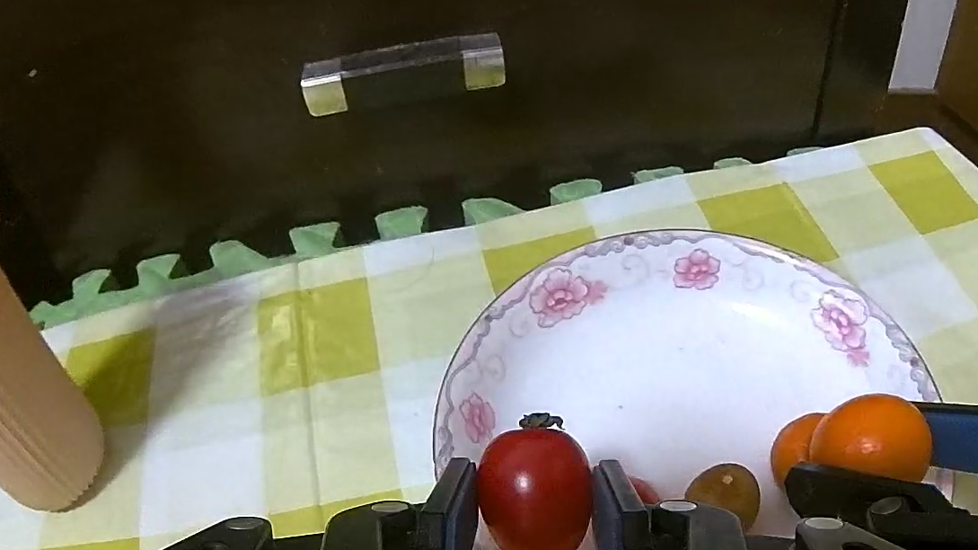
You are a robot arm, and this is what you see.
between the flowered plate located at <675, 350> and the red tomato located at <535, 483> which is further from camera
The flowered plate is the farther one.
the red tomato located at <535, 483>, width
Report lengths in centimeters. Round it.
3cm
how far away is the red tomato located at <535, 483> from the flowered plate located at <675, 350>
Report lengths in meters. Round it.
~0.14m
